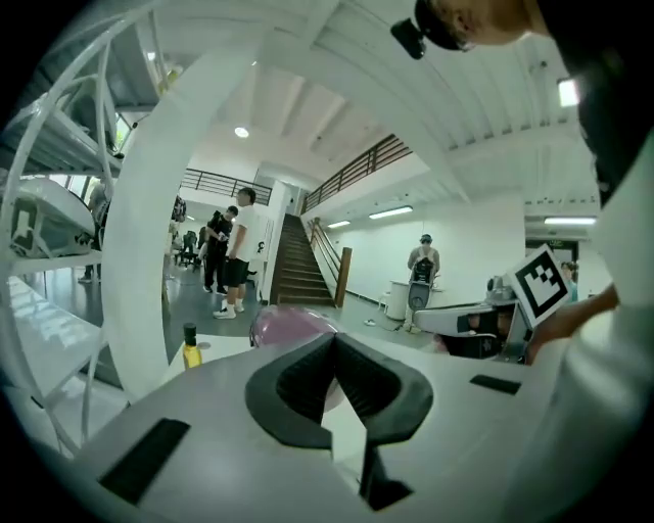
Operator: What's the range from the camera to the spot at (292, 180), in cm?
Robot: 652.5 centimeters
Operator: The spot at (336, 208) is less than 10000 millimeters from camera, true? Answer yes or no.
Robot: yes
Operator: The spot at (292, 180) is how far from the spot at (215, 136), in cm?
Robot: 384.5 centimeters
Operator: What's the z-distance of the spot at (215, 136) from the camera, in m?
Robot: 4.265 meters
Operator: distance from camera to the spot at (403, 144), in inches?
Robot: 96.5 inches
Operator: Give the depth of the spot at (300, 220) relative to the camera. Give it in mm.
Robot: 6197 millimeters
